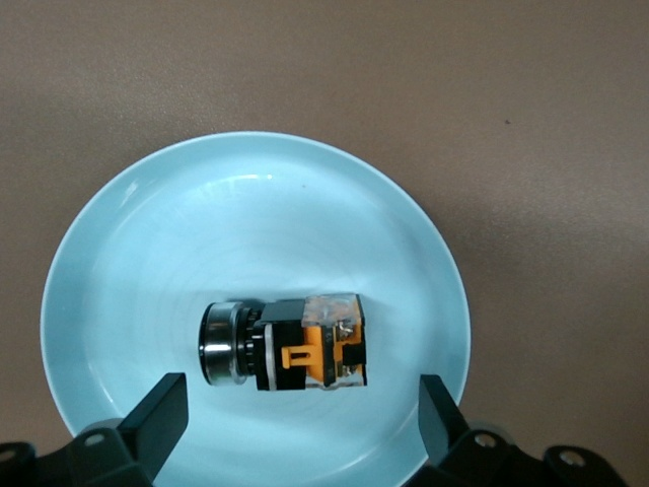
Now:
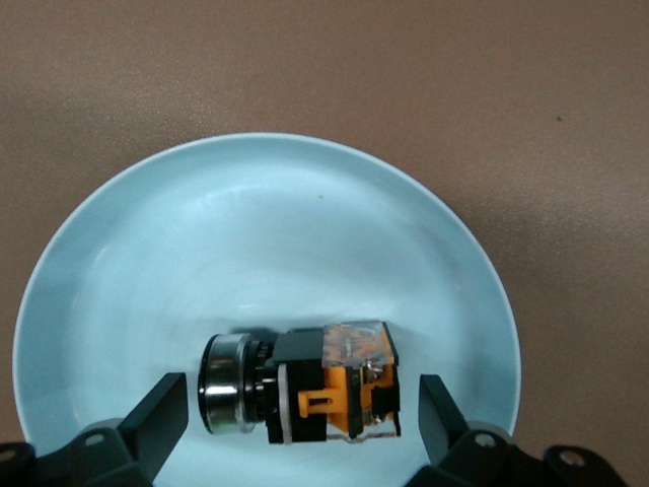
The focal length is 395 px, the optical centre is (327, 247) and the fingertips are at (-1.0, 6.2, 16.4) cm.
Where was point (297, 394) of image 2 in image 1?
[281, 349]
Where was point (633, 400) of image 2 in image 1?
[571, 365]
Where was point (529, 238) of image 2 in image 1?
[483, 224]
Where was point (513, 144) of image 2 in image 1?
[468, 143]
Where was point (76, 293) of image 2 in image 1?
[93, 271]
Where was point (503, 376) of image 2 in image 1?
[455, 341]
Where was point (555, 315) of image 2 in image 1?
[503, 290]
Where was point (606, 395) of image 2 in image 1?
[548, 360]
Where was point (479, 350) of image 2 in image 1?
[434, 318]
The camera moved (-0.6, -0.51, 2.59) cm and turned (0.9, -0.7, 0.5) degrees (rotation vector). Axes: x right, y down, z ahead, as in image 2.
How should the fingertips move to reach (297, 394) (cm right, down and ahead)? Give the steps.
In image 1: (281, 349)
Lens distortion: small
With the camera's turn undone = (281, 349) rotated by (-0.9, 0.7, -0.5) degrees = (287, 356)
Parallax in y = 356 - 394 = -38 px
Pixels from centre = 356 - 247 = 109 px
Depth = (focal length × move down - pixels from centre × move ahead) / parallax = (395 × (-0.51) - 109 × 2.59) / (-38) = (-201.45 - 282.31) / (-38) = -483.76 / (-38) = 12.7 cm
Right of the camera = (x - centre x) × depth / focal length = (297 - 327) × 12.7 / 395 = -1.0 cm
Down from the camera = (y - centre y) × depth / focal length = (394 - 247) × 12.7 / 395 = 4.7 cm
Offset = (right, down, depth) - fingertips = (-1.0, 4.7, 12.7) - (-1.0, 6.2, 16.4) = (0.0, -1.5, -3.7) cm
Between the fingers? no
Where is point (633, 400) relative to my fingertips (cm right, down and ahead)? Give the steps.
In image 1: (571, 365)
Lens distortion: small
With the camera's turn undone = (571, 365) rotated by (-0.9, 0.7, -0.5) degrees = (580, 371)
Parallax in x = 580 - 633 = -53 px
Pixels from centre = 580 - 327 = 253 px
Depth = (focal length × move right - pixels from centre × move ahead) / parallax = (395 × (-0.6) - 253 × 2.59) / (-53) = (-237 - 655.27) / (-53) = -892.27 / (-53) = 16.8 cm
Right of the camera ≈ 13.2 cm
Down from the camera ≈ 6.6 cm
Offset = (right, down, depth) - fingertips = (13.2, 6.6, 16.8) - (-1.0, 6.2, 16.4) = (14.2, 0.4, 0.4) cm
Between the fingers? no
